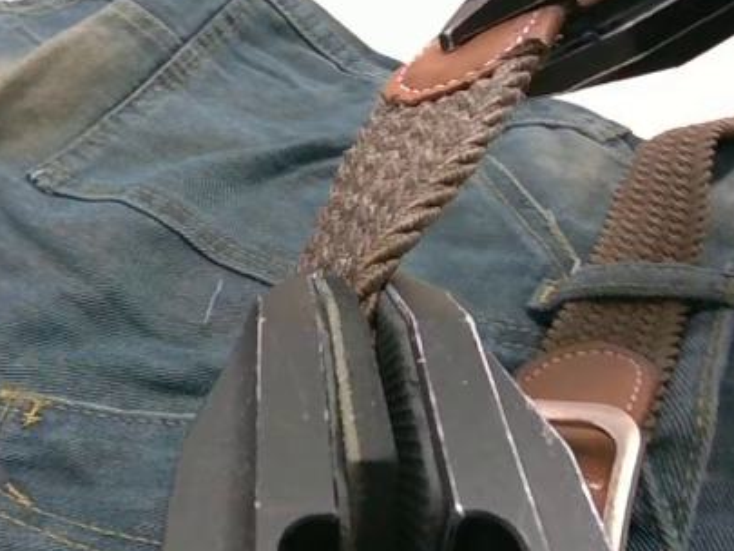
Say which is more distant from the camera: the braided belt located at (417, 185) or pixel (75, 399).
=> Pixel (75, 399) is farther.
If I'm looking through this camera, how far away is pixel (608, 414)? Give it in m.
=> I'd say 0.170 m.
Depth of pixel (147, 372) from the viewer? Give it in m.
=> Pixel (147, 372) sits about 0.214 m away.
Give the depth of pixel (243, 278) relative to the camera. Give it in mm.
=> Looks like 249 mm.
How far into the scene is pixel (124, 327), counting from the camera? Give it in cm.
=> Approximately 22.9 cm.
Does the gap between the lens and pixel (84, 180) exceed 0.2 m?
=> Yes.
